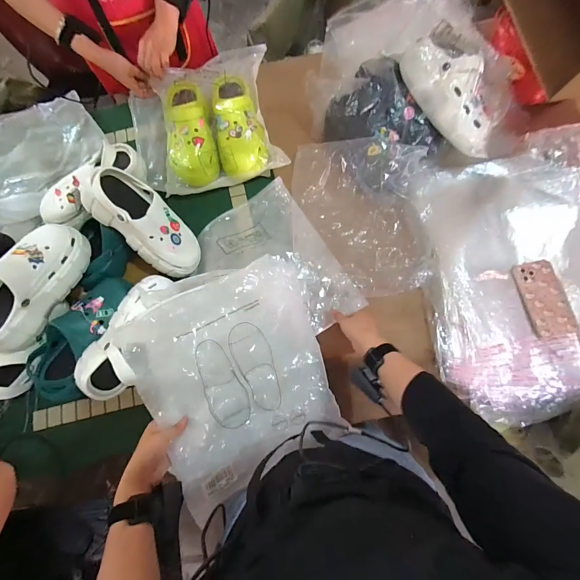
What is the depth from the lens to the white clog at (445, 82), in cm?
65.4
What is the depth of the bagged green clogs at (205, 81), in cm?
71.8
